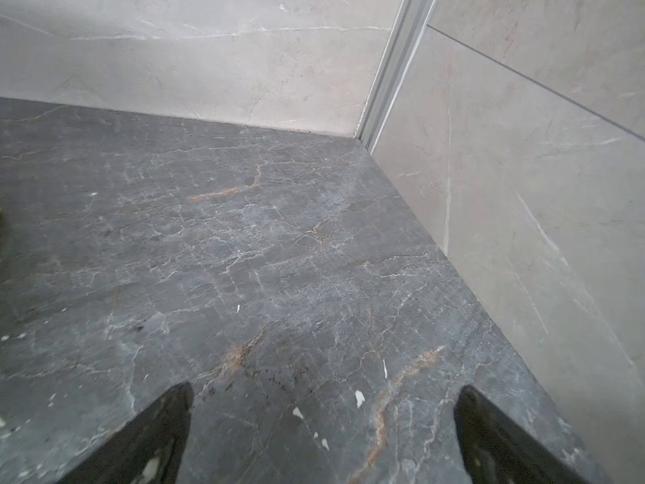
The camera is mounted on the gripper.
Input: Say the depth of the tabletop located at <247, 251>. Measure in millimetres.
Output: Approx. 262 millimetres.
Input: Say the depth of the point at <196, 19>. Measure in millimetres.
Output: Approx. 346 millimetres.
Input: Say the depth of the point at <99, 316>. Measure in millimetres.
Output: Approx. 189 millimetres.
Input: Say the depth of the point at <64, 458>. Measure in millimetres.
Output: Approx. 140 millimetres.
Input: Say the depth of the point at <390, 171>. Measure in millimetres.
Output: Approx. 515 millimetres.
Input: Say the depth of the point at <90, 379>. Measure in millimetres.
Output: Approx. 165 millimetres.
